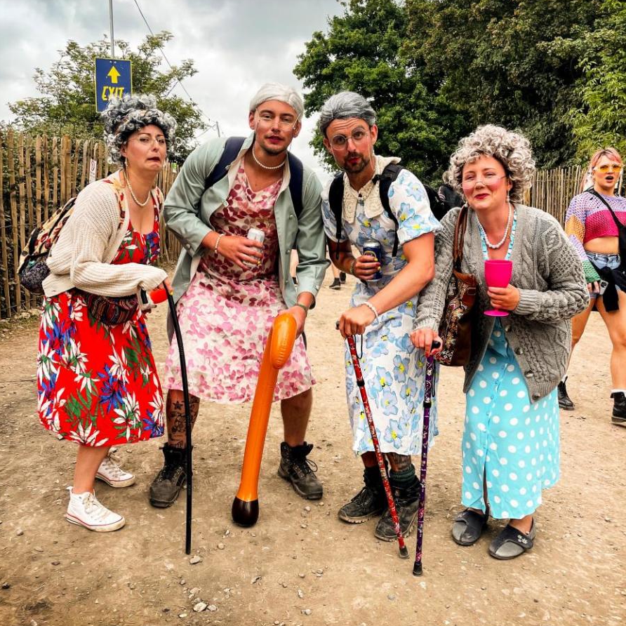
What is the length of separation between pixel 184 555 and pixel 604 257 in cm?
388

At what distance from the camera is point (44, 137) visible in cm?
705

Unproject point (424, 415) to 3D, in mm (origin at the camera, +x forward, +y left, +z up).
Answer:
(2710, -519, -474)

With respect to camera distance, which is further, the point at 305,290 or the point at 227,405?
the point at 227,405

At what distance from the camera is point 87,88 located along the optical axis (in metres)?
17.2

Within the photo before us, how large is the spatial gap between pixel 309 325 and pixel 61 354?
5189 mm

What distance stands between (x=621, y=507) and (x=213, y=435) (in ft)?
8.50

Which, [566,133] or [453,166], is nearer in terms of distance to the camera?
[453,166]

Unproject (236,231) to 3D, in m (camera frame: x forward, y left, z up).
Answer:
(3.13, 0.41, 0.43)

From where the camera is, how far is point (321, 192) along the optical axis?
10.4 feet

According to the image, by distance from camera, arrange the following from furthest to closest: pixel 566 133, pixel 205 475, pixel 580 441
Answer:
pixel 566 133 → pixel 580 441 → pixel 205 475

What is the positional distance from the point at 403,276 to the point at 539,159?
16.2 metres

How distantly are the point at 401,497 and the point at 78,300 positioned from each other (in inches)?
72.7

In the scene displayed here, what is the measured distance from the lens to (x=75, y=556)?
2.63m

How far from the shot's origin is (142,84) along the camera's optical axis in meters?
18.1

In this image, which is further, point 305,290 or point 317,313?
point 317,313

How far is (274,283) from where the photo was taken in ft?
10.7

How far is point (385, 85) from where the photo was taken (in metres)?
27.1

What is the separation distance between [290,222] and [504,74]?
17.8m

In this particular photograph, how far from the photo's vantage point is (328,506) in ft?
10.6

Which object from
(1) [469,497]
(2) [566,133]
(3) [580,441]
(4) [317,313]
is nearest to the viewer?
(1) [469,497]

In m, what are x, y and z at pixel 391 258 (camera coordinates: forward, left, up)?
(2.87, -0.39, 0.27)

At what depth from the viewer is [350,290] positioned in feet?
35.9
